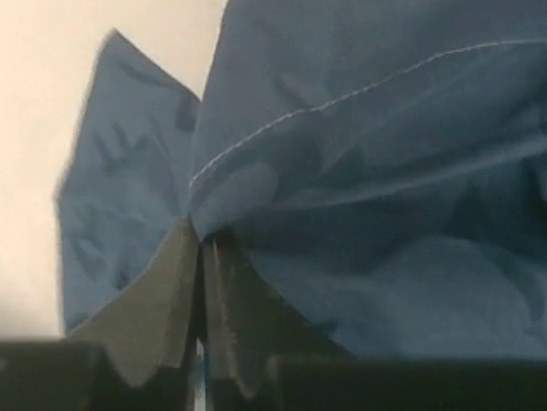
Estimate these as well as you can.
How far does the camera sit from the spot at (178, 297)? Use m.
0.098 metres, roughly.
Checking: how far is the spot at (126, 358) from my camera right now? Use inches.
About 3.0 inches from the camera.
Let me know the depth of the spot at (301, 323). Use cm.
Approximately 9.1 centimetres.
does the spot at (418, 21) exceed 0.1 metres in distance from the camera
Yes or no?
Yes
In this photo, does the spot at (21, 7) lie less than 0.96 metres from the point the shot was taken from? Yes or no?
Yes
